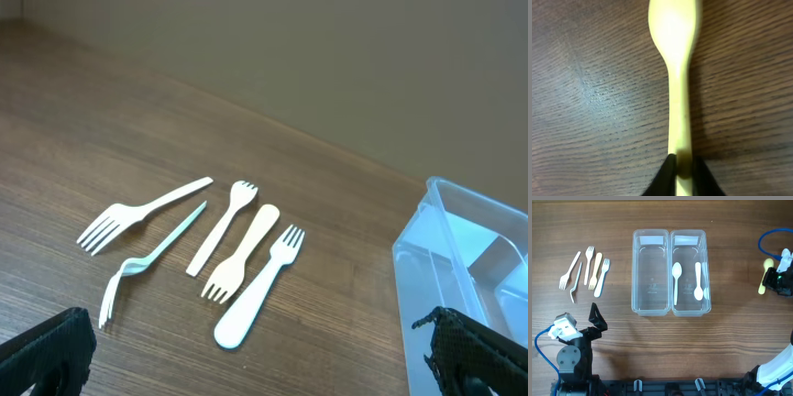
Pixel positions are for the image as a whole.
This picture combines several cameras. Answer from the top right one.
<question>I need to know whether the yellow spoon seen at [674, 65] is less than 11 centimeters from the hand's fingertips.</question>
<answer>yes</answer>
